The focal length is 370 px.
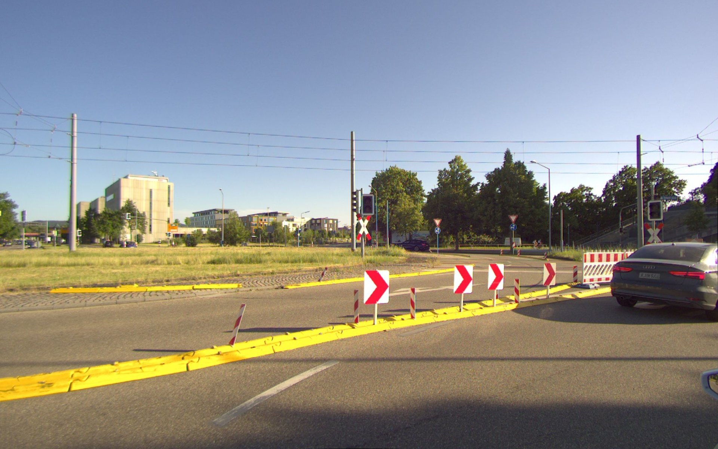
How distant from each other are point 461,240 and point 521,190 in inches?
1182

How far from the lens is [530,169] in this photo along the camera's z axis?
154ft

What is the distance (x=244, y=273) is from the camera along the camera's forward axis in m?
11.4

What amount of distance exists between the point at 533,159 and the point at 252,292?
40.5 metres

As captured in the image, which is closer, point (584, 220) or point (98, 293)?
point (98, 293)

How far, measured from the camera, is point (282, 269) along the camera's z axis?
12.4 meters

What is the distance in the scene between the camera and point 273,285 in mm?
9755

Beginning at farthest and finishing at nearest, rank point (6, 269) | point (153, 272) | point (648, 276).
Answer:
1. point (6, 269)
2. point (153, 272)
3. point (648, 276)

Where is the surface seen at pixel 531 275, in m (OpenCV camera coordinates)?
(6.01, 1.66, 13.07)

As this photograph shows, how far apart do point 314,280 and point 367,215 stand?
25.8ft

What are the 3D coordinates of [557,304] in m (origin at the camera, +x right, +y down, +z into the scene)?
(4.25, 1.62, 8.02)

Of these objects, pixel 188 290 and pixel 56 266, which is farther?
pixel 56 266

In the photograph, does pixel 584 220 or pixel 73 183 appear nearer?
pixel 73 183

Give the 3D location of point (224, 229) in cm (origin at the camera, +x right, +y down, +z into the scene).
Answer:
(-2825, 47, 7606)

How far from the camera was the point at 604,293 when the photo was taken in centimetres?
736

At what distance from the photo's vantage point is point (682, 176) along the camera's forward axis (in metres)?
77.5

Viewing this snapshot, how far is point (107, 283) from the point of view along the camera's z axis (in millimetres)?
9154

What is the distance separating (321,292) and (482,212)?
135 feet

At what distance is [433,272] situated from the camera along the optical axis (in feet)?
44.1

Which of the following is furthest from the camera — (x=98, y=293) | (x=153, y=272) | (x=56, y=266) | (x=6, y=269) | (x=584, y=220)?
(x=584, y=220)

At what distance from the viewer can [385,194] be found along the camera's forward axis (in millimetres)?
73809

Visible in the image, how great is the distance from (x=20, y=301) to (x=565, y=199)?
86.6m

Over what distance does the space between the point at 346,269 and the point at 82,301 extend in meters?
7.68
